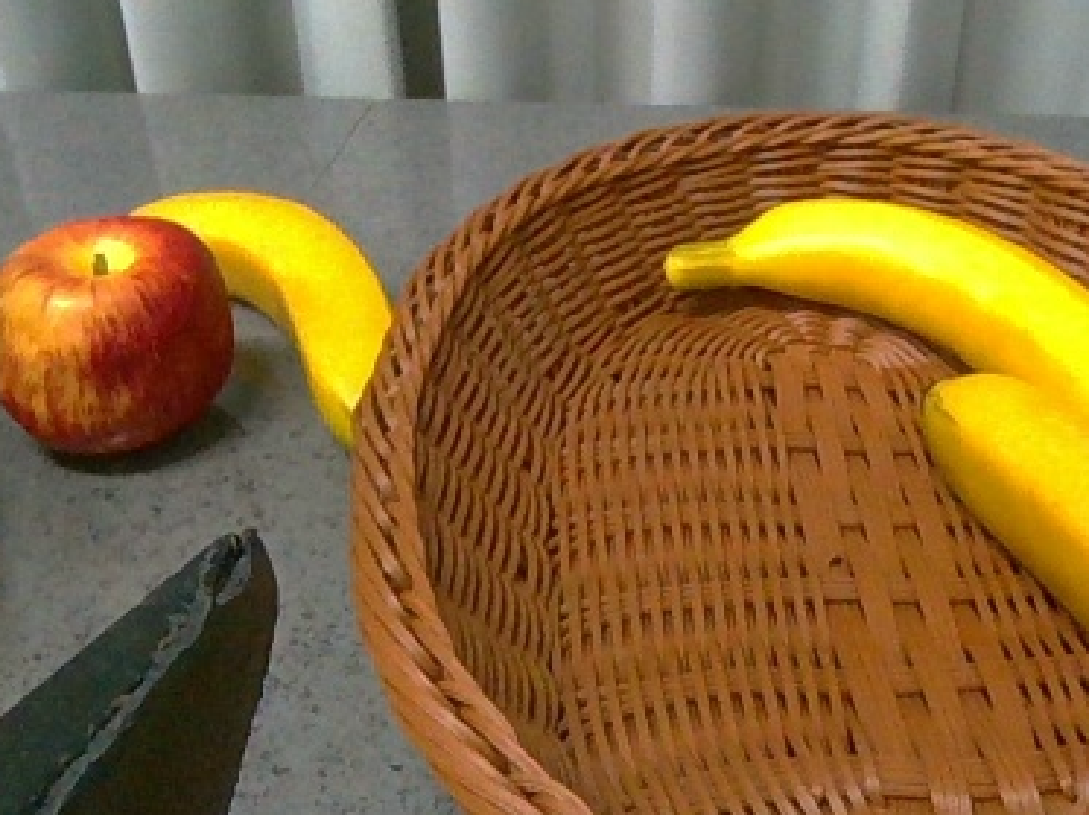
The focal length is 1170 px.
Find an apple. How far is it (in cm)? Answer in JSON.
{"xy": [109, 308], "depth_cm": 33.7}
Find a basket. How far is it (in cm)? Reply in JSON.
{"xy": [693, 632], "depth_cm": 28.8}
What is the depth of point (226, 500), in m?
0.346
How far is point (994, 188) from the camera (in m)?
0.409
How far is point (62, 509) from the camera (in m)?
0.342
